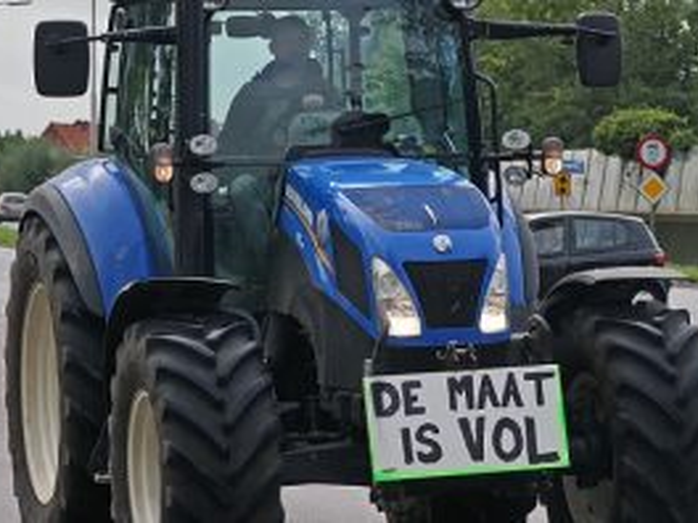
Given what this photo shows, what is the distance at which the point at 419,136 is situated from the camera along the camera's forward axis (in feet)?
32.7

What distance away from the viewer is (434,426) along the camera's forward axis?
8.58 metres

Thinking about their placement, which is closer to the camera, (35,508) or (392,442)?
(392,442)

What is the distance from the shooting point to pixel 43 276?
35.6 ft

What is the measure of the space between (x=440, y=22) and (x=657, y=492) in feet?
7.29

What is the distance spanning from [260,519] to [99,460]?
66.2 inches

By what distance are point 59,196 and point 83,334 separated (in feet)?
2.73

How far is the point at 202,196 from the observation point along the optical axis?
983 centimetres

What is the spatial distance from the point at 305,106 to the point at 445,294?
1.34m

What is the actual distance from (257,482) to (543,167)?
6.33 ft

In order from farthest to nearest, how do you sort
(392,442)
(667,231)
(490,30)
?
(667,231), (490,30), (392,442)

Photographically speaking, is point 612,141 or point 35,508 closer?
point 35,508

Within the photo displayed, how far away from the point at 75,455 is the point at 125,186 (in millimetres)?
1092

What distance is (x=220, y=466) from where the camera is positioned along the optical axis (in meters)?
8.47

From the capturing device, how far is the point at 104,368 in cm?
1018

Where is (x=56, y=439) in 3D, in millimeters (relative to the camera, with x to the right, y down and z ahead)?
(-1140, 696, 11091)

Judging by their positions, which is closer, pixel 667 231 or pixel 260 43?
pixel 260 43

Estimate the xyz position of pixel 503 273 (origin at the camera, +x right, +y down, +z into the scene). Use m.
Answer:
(0.48, 0.04, 8.89)

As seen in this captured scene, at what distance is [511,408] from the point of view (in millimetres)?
8618

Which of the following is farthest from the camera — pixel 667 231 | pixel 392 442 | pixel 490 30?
pixel 667 231

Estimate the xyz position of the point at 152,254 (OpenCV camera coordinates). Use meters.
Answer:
(-0.71, -0.02, 10.21)

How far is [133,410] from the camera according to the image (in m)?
9.09

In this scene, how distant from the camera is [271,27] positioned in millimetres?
9942
